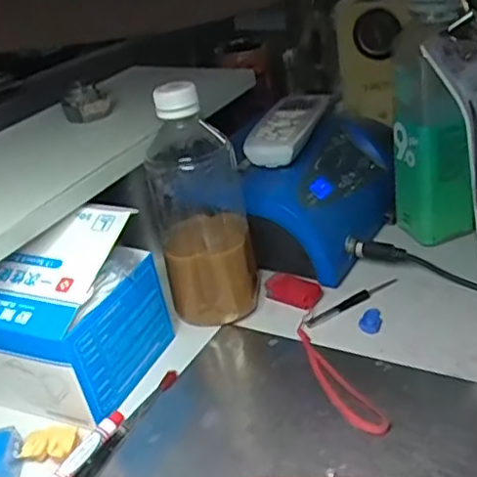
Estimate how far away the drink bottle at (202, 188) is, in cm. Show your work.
Opposite edges: (174, 81), (221, 326)
Physical span ~ 19.0 cm
Span in pixels = sqrt((221 - 174)**2 + (326 - 81)**2) = 249 px
Focal length ~ 620 px
Distance from the camera = focal length * physical span / span in pixels = 620 * 19.0 / 249 = 47.3 cm
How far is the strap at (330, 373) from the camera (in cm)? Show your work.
Opposite edges: (297, 332), (388, 430)
Physical span ~ 9.2 cm
Span in pixels = sqrt((388 - 297)**2 + (430 - 332)**2) = 134 px
Distance from the camera = focal length * physical span / span in pixels = 620 * 9.2 / 134 = 42.6 cm
